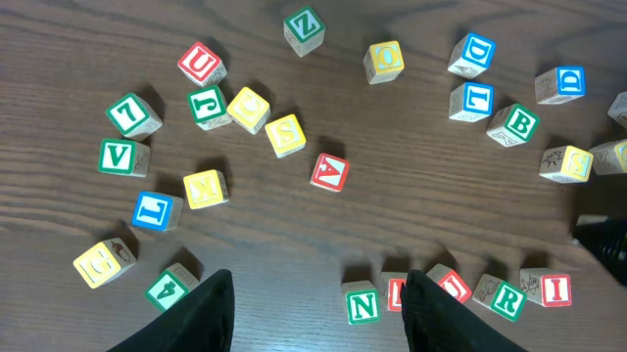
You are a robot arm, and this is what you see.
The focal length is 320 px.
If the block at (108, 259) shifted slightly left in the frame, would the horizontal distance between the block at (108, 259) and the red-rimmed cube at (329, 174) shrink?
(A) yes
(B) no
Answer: B
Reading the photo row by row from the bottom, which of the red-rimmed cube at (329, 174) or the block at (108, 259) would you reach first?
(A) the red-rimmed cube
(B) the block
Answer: B
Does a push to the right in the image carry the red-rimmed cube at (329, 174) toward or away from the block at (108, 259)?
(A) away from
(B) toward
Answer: A
